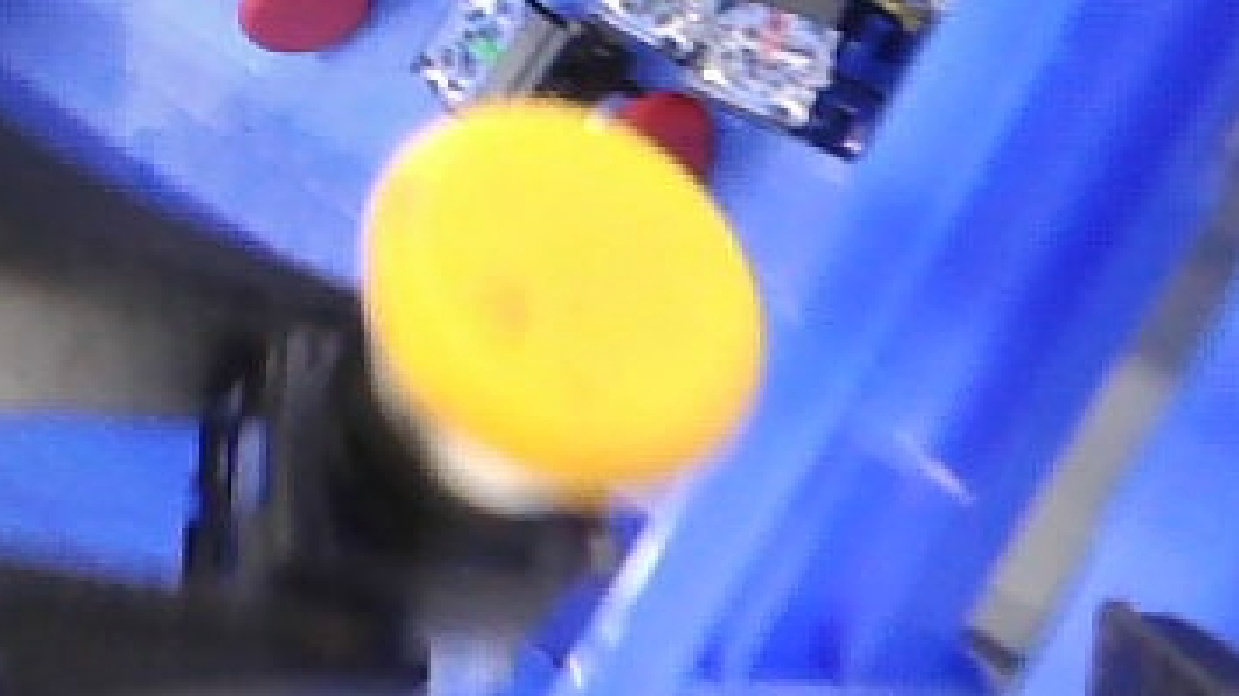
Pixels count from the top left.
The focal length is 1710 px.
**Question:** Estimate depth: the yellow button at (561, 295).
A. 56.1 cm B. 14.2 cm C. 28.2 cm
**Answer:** B

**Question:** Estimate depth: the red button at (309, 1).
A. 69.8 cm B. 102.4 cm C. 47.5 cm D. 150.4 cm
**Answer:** C

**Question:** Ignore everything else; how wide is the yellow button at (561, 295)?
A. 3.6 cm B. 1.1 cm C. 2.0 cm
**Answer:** A

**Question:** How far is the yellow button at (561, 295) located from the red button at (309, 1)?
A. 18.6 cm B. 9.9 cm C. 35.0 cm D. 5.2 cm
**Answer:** C

